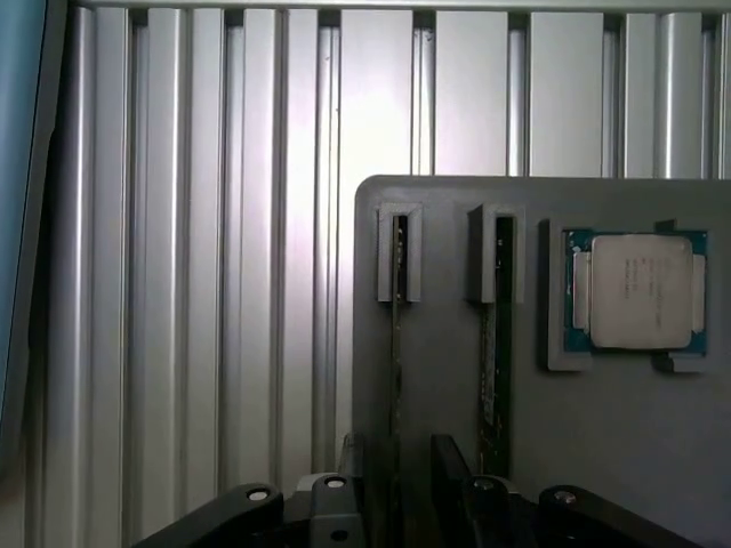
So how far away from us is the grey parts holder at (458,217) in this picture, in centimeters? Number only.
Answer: 17.9
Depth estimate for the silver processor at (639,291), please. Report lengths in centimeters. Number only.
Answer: 16.4
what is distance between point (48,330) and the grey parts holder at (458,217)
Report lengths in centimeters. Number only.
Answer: 17.6
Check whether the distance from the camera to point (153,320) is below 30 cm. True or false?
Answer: true
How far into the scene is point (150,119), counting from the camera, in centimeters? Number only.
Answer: 18.7
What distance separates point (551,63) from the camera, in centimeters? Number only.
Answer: 18.6
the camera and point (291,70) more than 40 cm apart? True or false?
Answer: false
